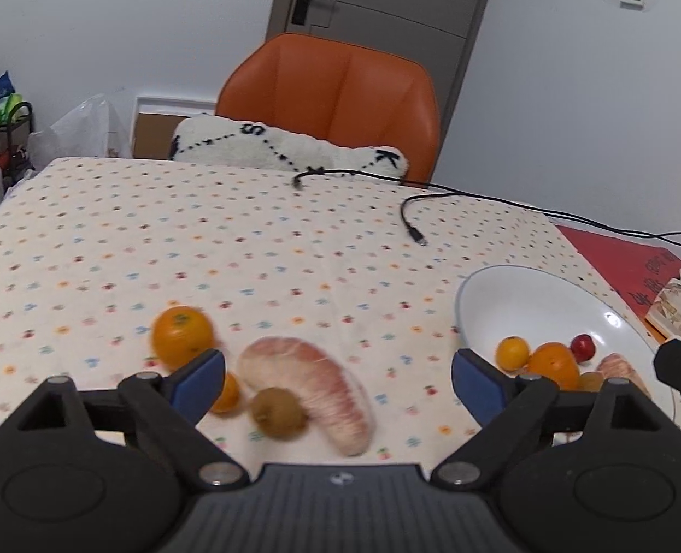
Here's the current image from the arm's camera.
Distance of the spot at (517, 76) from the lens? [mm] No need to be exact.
1283 mm
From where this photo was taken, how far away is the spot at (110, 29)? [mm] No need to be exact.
1202 mm
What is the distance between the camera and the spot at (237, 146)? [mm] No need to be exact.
734 mm
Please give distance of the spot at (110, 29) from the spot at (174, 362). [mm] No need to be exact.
1644 mm
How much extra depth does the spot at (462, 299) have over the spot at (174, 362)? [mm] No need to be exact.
71 mm
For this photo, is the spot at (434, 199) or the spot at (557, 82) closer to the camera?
The spot at (434, 199)
